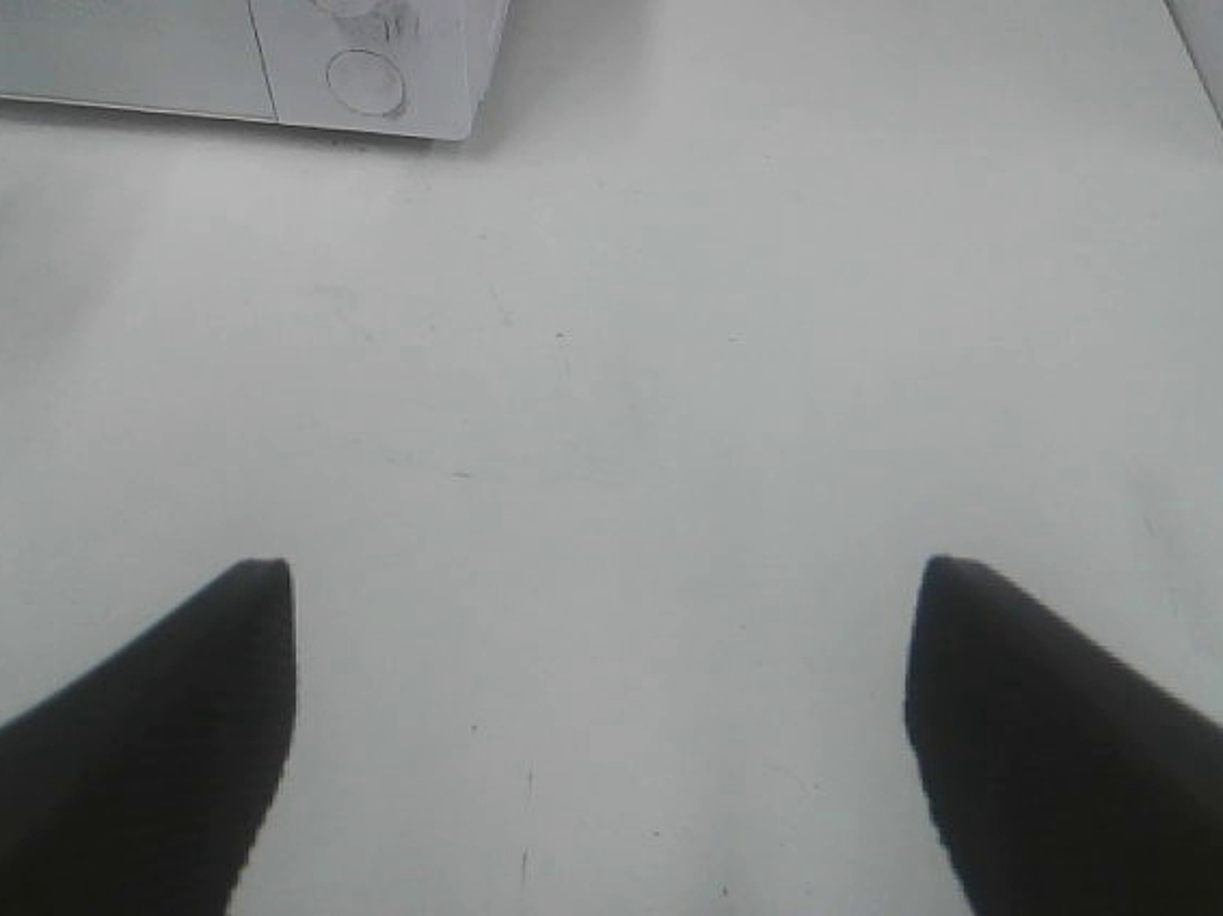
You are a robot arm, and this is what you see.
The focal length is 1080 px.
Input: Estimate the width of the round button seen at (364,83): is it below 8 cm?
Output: Yes.
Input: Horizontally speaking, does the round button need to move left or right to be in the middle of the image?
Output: Right.
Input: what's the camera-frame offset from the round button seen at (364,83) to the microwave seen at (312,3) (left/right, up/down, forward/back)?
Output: 1.5 cm to the left, 2.6 cm up, 3.1 cm back.
